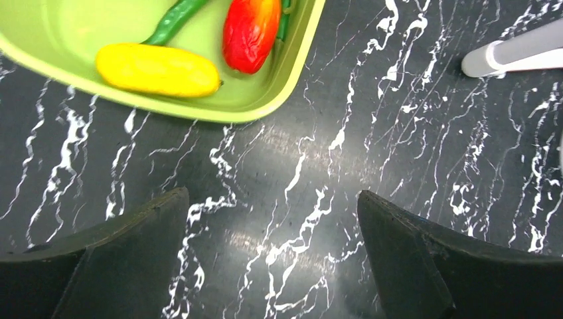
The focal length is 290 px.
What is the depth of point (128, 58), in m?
0.269
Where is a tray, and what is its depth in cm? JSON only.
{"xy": [55, 31], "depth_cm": 29.2}
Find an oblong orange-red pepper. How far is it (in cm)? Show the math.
Location: (251, 26)
Edge pixels: (223, 30), (275, 38)
Span in the image = √((275 − 223)² + (38 − 30)²) = 53 px
Actual span ≈ 5.4 cm
Depth = focal length × actual span / span in the image = 290 × 5.4 / 53 = 29.5 cm
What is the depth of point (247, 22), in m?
0.284
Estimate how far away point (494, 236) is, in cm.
38.7
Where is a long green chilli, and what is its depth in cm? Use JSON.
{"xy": [184, 14], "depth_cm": 30.4}
